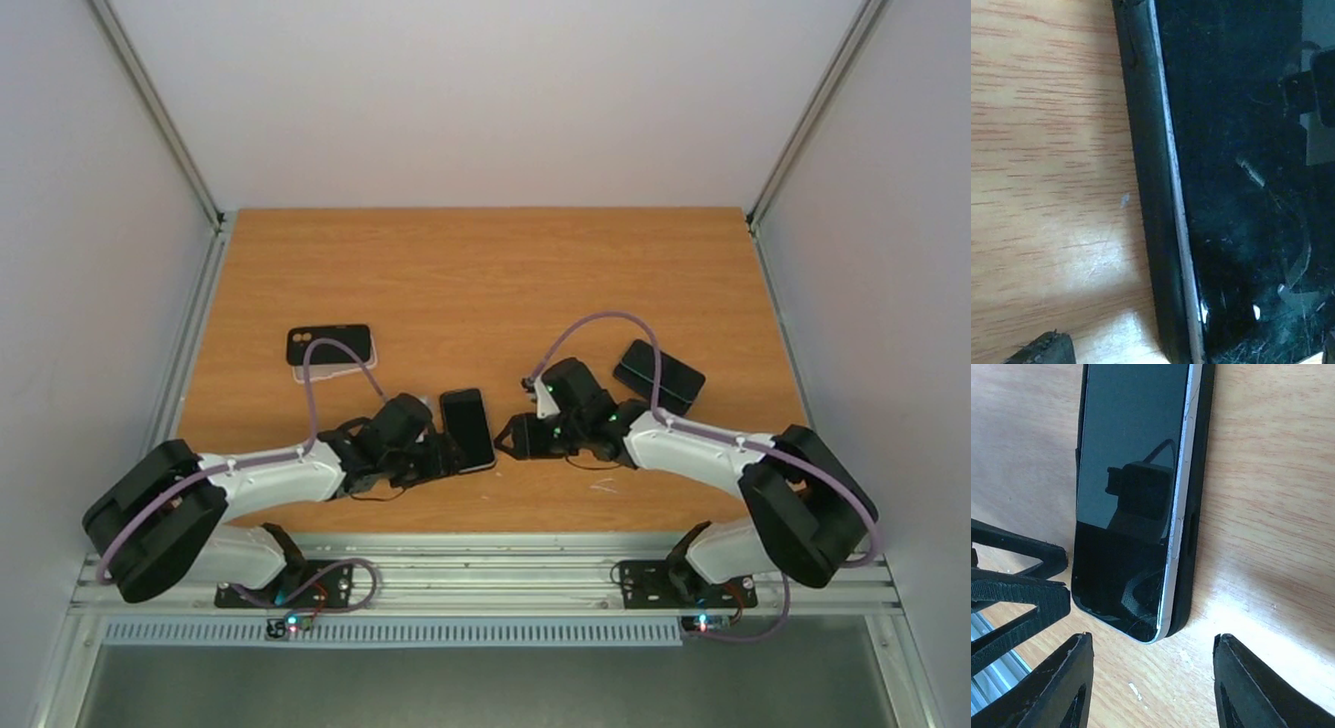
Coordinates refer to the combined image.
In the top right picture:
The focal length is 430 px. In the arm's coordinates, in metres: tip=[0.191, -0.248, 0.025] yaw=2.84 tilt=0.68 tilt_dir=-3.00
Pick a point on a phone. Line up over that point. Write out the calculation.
Phone: pixel (1286, 143)
Spot straight below the gripper: (1188, 350)
Error right in the picture ~ 0.028 m
Error up in the picture ~ 0.047 m
Picture right, in the arm's axes = (cos(yaw), sin(yaw)) = (cos(2.84), sin(2.84)) = (-0.955, 0.297)
Picture up, in the arm's axes = (-sin(yaw), cos(yaw)) = (-0.297, -0.955)
Move = error right * picture right + error up * picture up = 0.028 * (-0.955, 0.297) + 0.047 * (-0.297, -0.955) = (-0.041, -0.037) m
Goal = tip + move = (0.191, -0.248) + (-0.041, -0.037) = (0.150, -0.285) m
Distance to move = sqrt((-0.041)**2 + (-0.037)**2) = 0.055 m
Lined up before the move (within 0.02 m)? 0.055 >= 0.02, so no
